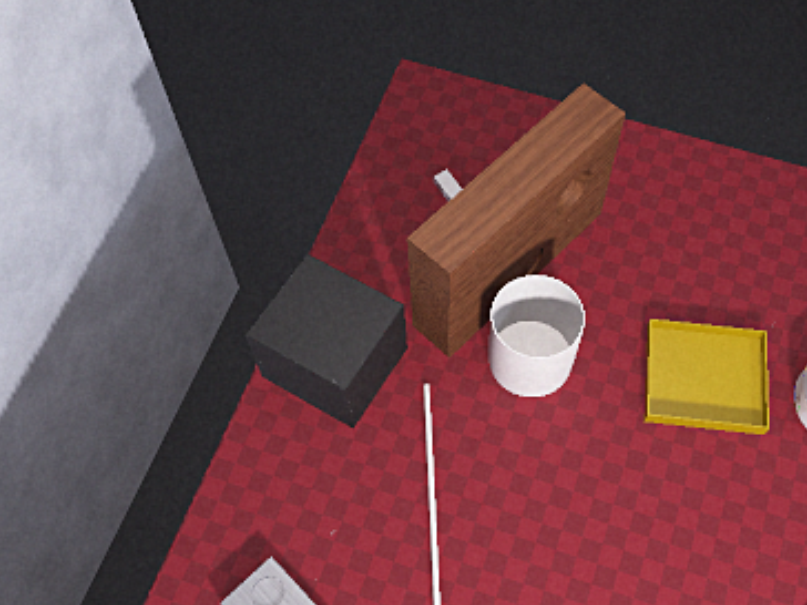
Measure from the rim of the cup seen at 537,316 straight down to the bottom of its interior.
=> 8 cm
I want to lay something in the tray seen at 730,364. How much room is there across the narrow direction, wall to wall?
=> 9 cm
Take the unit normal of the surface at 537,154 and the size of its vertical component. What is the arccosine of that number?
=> 0 deg
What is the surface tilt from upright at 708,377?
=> 90 deg
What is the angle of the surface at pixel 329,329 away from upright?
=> 90 deg
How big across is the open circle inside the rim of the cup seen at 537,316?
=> 7 cm
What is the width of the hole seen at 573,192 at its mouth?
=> 5 cm
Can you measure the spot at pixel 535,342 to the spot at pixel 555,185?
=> 15 cm
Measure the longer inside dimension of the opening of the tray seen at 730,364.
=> 10 cm
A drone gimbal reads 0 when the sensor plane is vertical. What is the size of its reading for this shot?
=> 62 deg
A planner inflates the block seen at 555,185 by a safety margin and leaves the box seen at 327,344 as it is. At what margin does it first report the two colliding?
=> 2 cm
